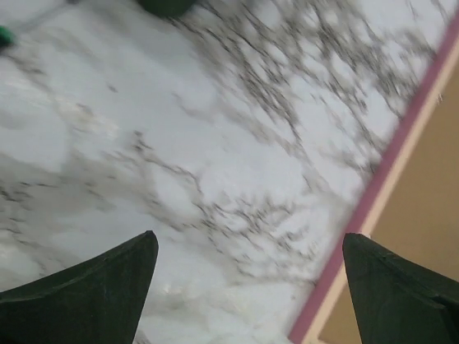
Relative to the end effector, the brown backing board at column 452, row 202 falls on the right.
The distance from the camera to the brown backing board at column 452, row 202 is 16.2 inches.
